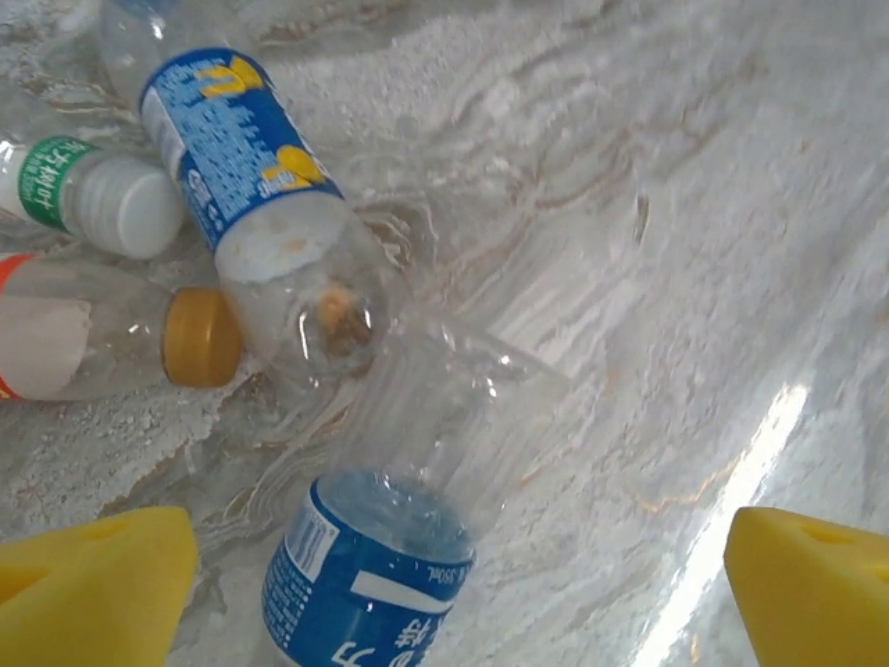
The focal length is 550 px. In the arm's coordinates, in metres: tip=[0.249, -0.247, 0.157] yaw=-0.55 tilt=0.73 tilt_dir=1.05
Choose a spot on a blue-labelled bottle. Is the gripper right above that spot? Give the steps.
Blue-labelled bottle: at (354, 585)
Where the gripper would land: (468, 512)
Gap right in the picture ≈ -0.033 m
Gap up in the picture ≈ -0.019 m
Picture right, in the arm's axes = (cos(yaw), sin(yaw)) = (cos(-0.55), sin(-0.55)) = (0.853, -0.523)
Picture up, in the arm's axes = (-sin(yaw), cos(yaw)) = (0.523, 0.853)
Move = gap right × picture right + gap up × picture up = -0.033 × (0.853, -0.523) + (-0.019) × (0.523, 0.853) = (-0.038, 0.001) m
New position = tip + move = (0.249, -0.247) + (-0.038, 0.001) = (0.211, -0.246) m
Length of the move = √((-0.038)² + 0.001²) = 0.038 m
Lined up (within 0.02 m)? 0.038 ≥ 0.02, so no
